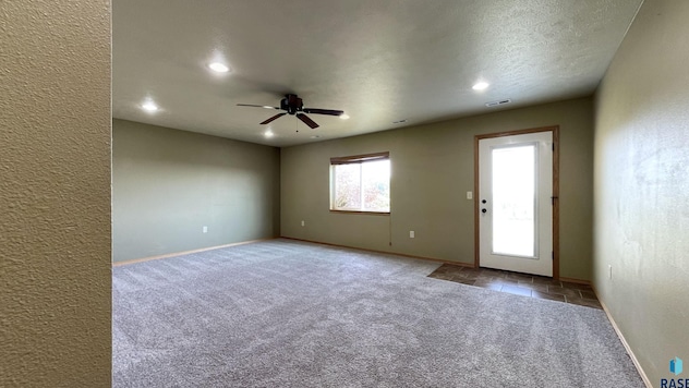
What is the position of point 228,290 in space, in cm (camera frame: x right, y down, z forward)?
(-134, 111, 332)

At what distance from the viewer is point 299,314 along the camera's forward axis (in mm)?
2680

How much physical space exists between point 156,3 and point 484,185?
167 inches

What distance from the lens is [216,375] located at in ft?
5.97

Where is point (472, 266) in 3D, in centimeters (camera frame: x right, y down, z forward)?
(195, 110, 439)

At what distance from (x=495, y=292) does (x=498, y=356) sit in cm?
141

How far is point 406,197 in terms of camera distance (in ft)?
17.1

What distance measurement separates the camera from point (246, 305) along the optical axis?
2.89 metres

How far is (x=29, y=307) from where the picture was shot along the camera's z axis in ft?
1.46

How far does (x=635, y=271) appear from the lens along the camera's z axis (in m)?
1.99

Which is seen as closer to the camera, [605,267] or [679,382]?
[679,382]

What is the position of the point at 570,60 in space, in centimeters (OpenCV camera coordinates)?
(205, -121, 261)

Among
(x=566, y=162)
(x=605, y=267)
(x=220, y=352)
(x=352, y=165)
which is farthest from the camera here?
(x=352, y=165)

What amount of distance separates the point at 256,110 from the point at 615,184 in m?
4.02

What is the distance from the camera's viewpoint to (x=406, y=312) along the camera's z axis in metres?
2.73

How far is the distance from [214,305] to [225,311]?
21 cm

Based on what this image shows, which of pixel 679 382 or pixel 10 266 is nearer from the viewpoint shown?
pixel 10 266

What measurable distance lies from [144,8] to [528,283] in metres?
4.61

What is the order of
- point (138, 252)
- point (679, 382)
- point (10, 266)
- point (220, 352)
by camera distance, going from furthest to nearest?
1. point (138, 252)
2. point (220, 352)
3. point (679, 382)
4. point (10, 266)

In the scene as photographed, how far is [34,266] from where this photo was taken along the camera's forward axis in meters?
0.45

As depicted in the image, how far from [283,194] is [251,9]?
217 inches

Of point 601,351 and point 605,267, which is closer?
point 601,351

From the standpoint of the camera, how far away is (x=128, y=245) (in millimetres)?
4676
